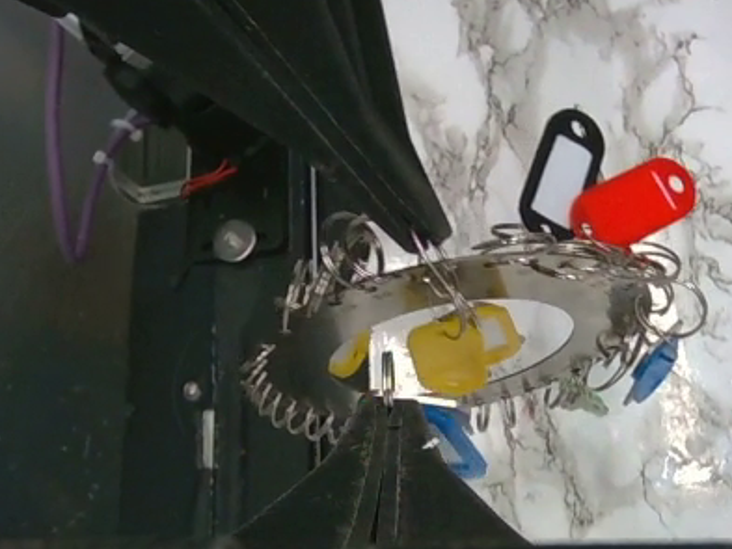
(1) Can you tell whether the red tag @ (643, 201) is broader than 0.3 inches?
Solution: yes
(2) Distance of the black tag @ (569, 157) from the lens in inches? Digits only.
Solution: 9.0
